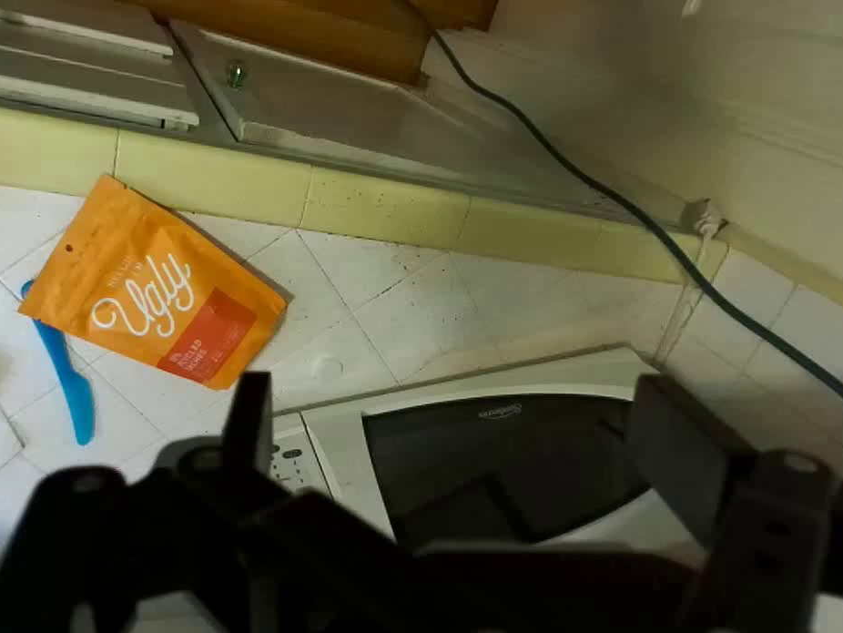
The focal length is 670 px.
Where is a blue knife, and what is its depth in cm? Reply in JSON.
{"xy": [67, 382], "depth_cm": 59.3}
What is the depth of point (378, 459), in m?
0.58
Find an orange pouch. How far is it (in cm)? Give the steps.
Position in the image: (158, 291)
Endpoints: (59, 241), (259, 351)
Apparent span = √((259 - 59)² + (351 - 241)²) = 228 px
Actual span ≈ 19.1 cm
Depth = focal length · actual span / apparent span = 670 · 19.1 / 228 = 56.1 cm
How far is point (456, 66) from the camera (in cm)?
128.2
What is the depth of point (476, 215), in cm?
62.5
